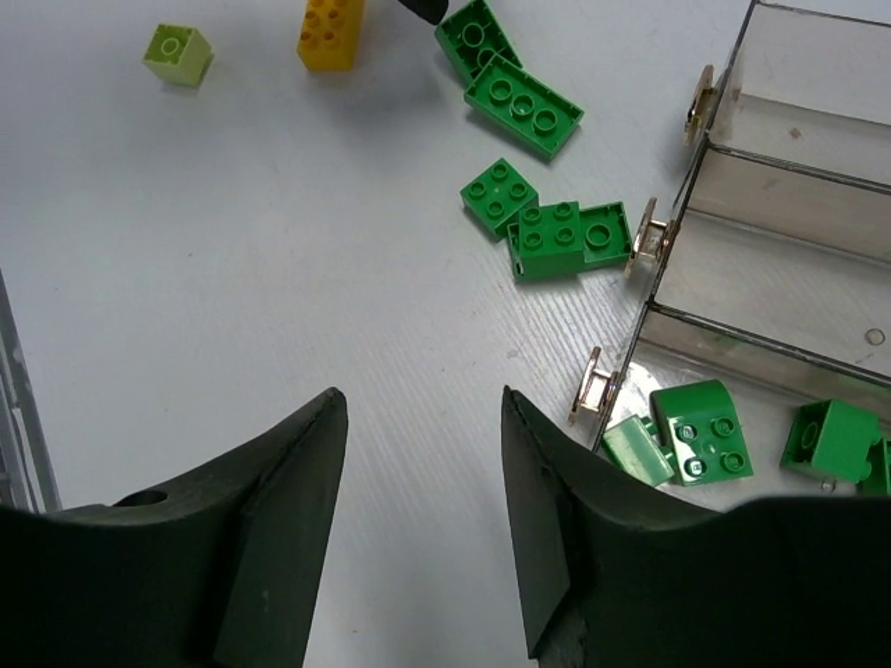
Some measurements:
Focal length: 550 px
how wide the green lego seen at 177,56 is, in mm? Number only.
41
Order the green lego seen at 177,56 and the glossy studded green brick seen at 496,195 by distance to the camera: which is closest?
glossy studded green brick
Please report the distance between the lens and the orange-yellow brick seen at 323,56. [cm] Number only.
35
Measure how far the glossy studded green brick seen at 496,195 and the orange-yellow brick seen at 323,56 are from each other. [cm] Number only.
16
